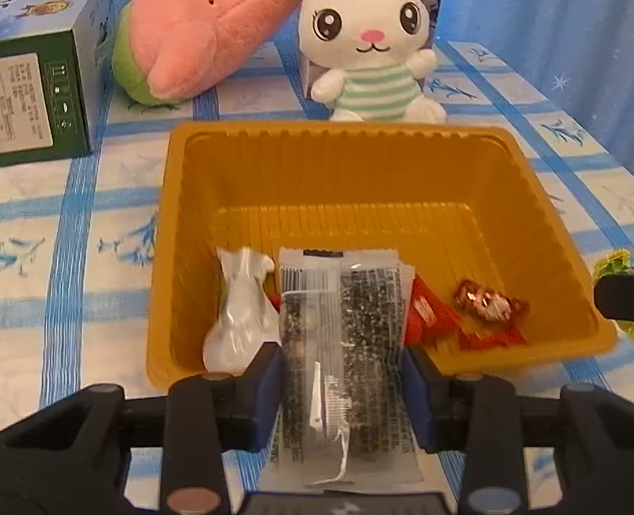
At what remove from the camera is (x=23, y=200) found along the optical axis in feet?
1.314

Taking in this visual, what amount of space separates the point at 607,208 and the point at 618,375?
0.205 m

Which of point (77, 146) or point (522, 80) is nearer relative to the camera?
point (77, 146)

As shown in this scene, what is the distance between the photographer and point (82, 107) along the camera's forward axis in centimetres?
41.6

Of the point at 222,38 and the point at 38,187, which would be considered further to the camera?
the point at 222,38

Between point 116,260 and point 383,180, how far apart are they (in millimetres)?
221

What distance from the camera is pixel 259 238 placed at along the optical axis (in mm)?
393

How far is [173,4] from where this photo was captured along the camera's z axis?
1.501 feet

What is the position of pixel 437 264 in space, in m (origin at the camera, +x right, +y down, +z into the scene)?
(0.094, 0.006, 0.394)

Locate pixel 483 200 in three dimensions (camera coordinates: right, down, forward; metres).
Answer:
(0.142, -0.049, 0.421)

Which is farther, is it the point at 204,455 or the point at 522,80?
the point at 522,80

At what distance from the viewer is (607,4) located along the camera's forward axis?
0.656 m

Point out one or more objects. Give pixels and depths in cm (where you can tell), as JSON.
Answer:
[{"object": "clear printed snack packet", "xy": [341, 345]}, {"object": "orange tray", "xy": [337, 132], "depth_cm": 38.5}, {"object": "pink plush", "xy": [213, 22], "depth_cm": 46.8}, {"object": "white bunny plush", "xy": [369, 36], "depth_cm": 42.4}, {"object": "green box", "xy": [0, 70], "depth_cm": 36.4}]

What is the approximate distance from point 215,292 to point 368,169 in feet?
0.512

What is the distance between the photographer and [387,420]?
0.485 ft

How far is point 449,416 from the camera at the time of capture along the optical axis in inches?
3.87

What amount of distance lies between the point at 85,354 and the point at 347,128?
0.829 ft

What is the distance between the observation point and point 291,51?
63.2 centimetres
